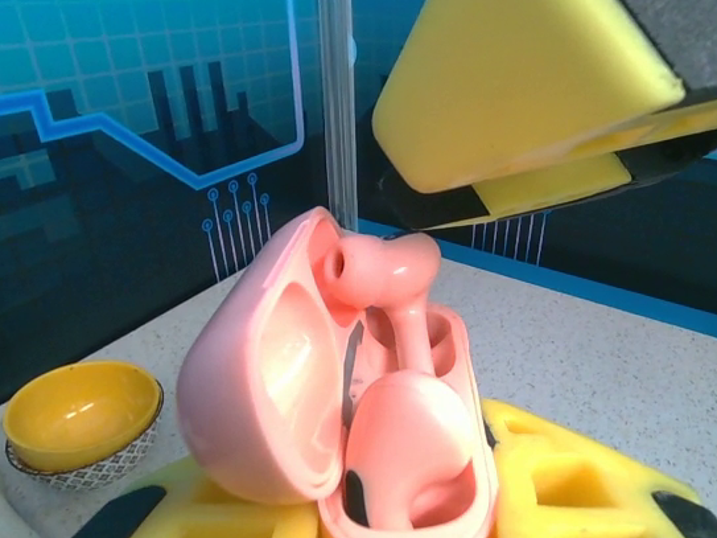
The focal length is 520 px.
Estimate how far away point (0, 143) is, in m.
0.478
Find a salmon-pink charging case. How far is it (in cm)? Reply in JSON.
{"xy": [276, 372], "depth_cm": 5.6}
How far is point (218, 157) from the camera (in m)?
0.699
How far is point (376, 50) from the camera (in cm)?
80.0
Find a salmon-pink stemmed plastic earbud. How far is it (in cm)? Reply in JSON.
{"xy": [408, 444], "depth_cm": 5.6}
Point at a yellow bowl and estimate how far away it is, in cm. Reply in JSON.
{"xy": [79, 411], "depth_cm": 45.7}
